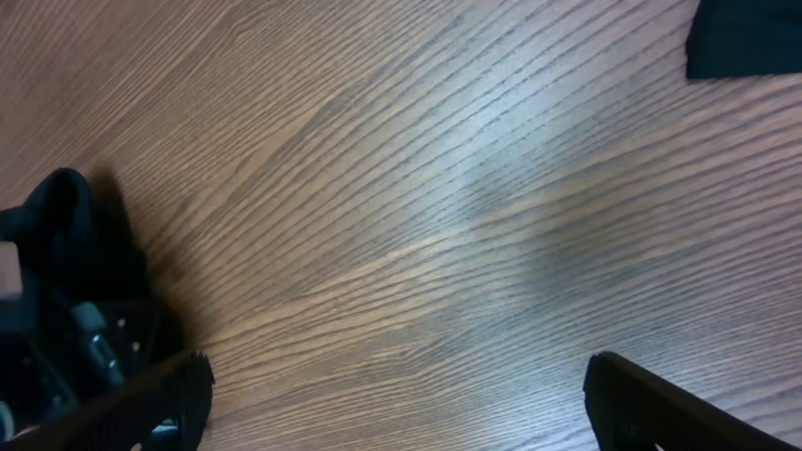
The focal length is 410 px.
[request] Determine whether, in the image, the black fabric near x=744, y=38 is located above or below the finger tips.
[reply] Above
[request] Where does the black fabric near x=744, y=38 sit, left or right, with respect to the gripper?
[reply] Right
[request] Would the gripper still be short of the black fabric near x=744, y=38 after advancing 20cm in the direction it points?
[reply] Nope
